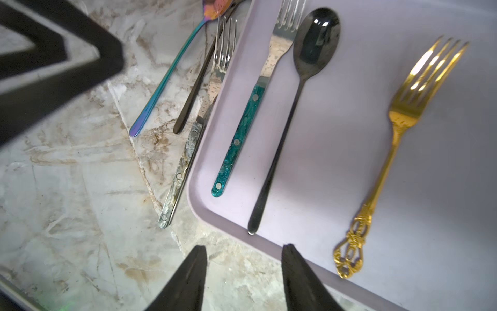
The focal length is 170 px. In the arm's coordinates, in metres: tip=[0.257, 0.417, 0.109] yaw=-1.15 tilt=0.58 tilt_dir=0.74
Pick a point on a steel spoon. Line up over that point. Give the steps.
Steel spoon: pixel (318, 34)
Where the gripper would land: (262, 216)
Offset right in the picture ≈ 0.053 m
Offset up in the picture ≈ 0.157 m
Picture right, in the arm's axes = (cos(yaw), sin(yaw)) = (cos(-1.15), sin(-1.15)) = (0.408, -0.913)
Picture up, in the arm's axes = (-sin(yaw), cos(yaw)) = (0.913, 0.408)
Move = offset right * picture right + offset up * picture up = 0.053 * (0.408, -0.913) + 0.157 * (0.913, 0.408) = (0.165, 0.016) m
Goal = tip + move = (0.257, 0.417) + (0.165, 0.016) = (0.422, 0.433) m
Distance to move = sqrt(0.165^2 + 0.016^2) = 0.166 m
Lined up already (within 0.02 m)? 0.166 >= 0.02, so no
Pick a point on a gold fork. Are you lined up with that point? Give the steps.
Gold fork: pixel (413, 96)
Where the gripper would land: (262, 216)
Offset right in the picture ≈ 0.136 m
Offset up in the picture ≈ 0.106 m
Picture right, in the arm's axes = (cos(yaw), sin(yaw)) = (cos(-1.15), sin(-1.15)) = (0.408, -0.913)
Picture up, in the arm's axes = (-sin(yaw), cos(yaw)) = (0.913, 0.408)
Move = offset right * picture right + offset up * picture up = 0.136 * (0.408, -0.913) + 0.106 * (0.913, 0.408) = (0.152, -0.081) m
Goal = tip + move = (0.257, 0.417) + (0.152, -0.081) = (0.409, 0.336) m
Distance to move = sqrt(0.152^2 + (-0.081)^2) = 0.172 m
Lined up (within 0.02 m)? 0.172 >= 0.02, so no
